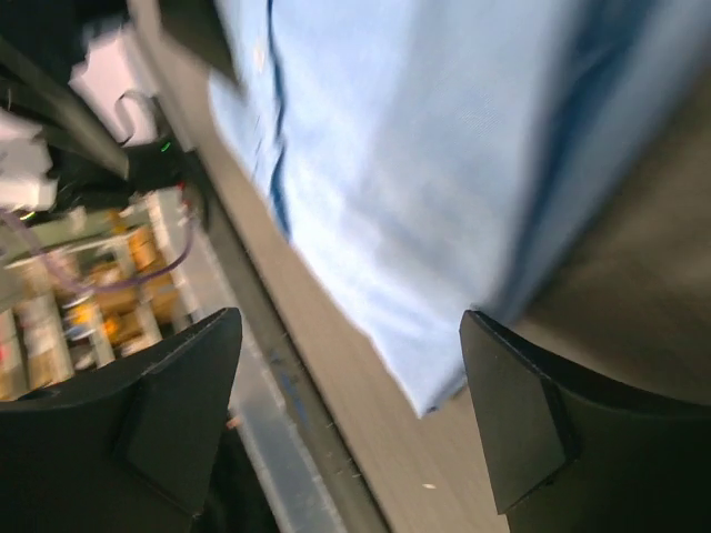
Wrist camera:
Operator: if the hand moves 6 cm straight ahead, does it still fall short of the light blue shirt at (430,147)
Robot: No.
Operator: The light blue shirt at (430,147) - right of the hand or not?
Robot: Yes.
